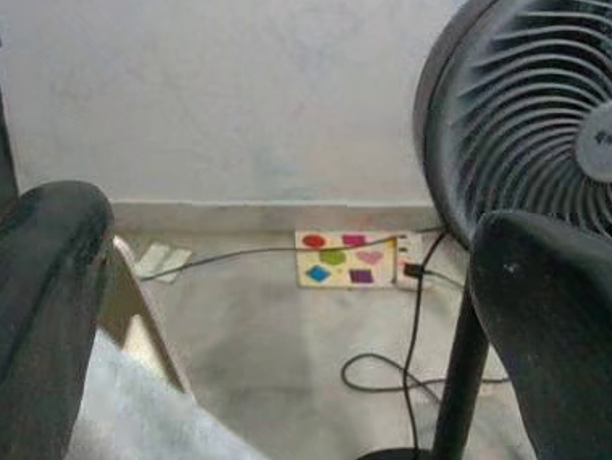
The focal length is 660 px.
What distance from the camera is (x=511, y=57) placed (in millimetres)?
450

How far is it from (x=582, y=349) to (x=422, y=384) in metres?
1.113

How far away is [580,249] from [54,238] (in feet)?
0.210

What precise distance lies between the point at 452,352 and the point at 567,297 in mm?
689

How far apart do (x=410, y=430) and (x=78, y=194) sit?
1.050 metres

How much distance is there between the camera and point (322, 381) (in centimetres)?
114.2

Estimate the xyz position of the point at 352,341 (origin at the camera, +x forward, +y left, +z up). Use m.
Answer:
(1.226, -0.084, -0.202)

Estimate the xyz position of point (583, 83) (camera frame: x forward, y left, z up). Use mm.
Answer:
(460, -189, 101)

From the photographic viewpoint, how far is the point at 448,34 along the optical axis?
48.3 centimetres

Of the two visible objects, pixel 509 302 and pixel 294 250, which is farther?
pixel 294 250

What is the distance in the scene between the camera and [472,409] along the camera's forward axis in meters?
0.778

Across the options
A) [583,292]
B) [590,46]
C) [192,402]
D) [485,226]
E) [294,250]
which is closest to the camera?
[583,292]

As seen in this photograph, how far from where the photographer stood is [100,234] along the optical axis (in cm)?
9.3

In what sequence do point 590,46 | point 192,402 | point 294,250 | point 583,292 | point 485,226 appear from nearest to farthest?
point 583,292 < point 485,226 < point 192,402 < point 590,46 < point 294,250

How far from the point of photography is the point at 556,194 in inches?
19.44

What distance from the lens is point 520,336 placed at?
0.093 m

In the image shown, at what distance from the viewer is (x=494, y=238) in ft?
0.330

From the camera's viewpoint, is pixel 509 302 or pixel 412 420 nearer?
pixel 509 302

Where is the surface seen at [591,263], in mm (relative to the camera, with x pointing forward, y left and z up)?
(80, -33, -4)

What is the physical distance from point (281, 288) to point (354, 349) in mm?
207

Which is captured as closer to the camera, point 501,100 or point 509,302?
point 509,302

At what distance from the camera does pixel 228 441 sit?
9.75 inches

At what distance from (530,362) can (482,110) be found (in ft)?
1.313
